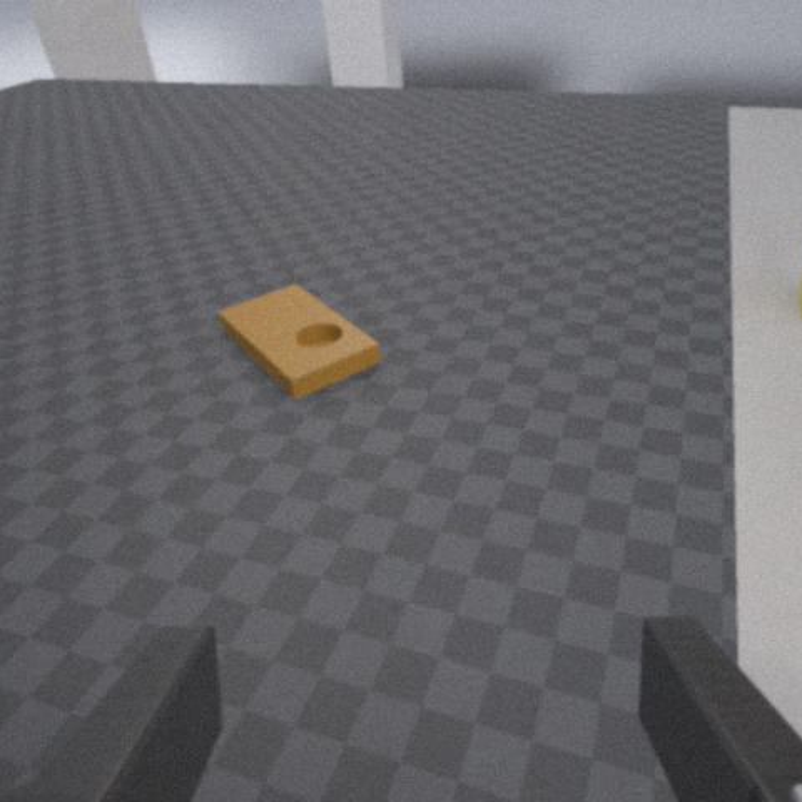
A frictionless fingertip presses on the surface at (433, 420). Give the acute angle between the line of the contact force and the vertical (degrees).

0

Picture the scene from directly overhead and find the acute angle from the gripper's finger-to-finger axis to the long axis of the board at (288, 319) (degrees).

54

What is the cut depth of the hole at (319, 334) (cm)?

0.9

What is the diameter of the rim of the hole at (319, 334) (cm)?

2.6

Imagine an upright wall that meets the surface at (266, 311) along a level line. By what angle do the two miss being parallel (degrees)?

90

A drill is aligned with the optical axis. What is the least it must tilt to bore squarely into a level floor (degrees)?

53

